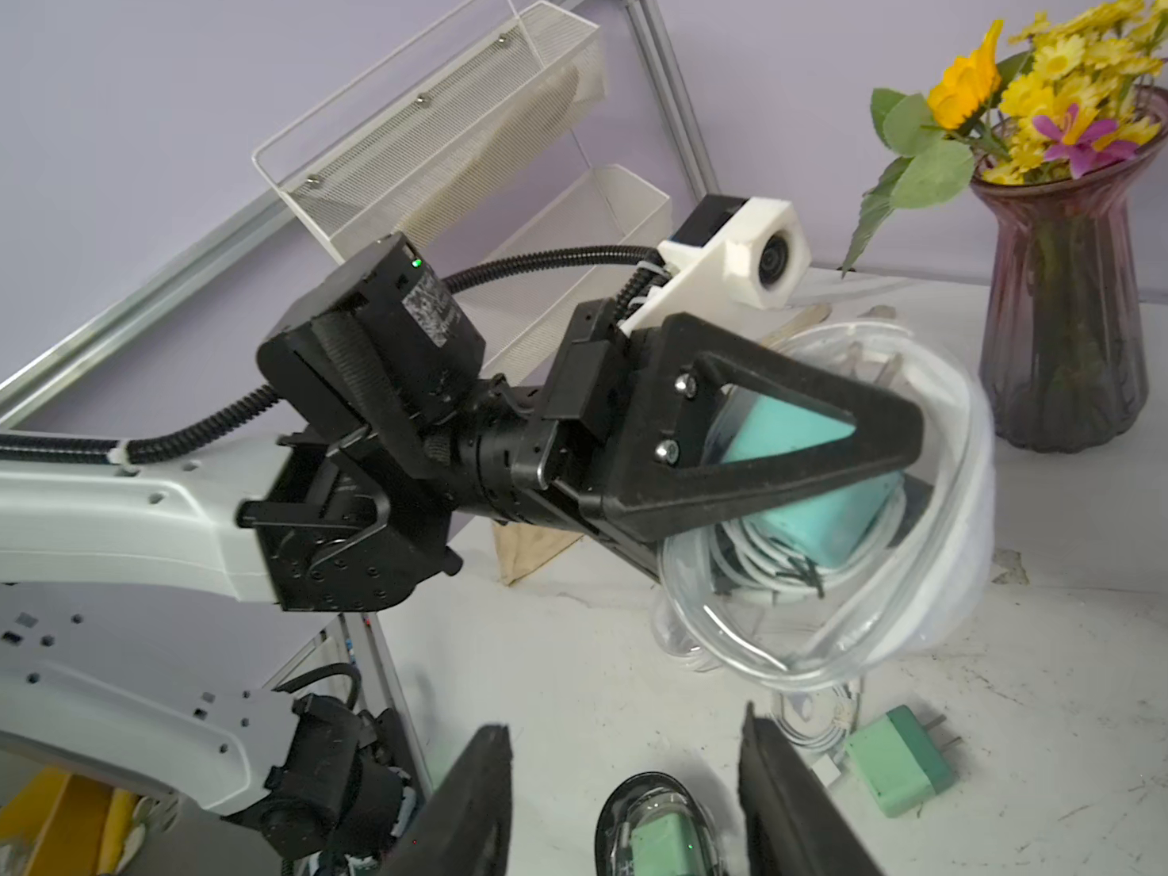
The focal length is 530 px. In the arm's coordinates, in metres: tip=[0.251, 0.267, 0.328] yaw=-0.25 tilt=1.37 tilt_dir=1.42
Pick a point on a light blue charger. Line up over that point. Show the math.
Light blue charger: pixel (823, 517)
Spot straight below the gripper: below the image
Error right in the image ≈ 0.046 m
Error up in the image ≈ 0.060 m
Image right, in the arm's axes = (cos(yaw), sin(yaw)) = (cos(-0.25), sin(-0.25)) = (0.969, -0.247)
Image up, in the arm's axes = (-sin(yaw), cos(yaw)) = (0.247, 0.969)
Move = error right × image right + error up × image up = 0.046 × (0.969, -0.247) + 0.060 × (0.247, 0.969) = (0.059, 0.047) m
Goal = tip + move = (0.251, 0.267) + (0.059, 0.047) = (0.310, 0.314) m
Distance to move = √(0.059² + 0.047²) = 0.075 m
Lined up to begin with (within 0.02 m)? 0.075 ≥ 0.02, so no
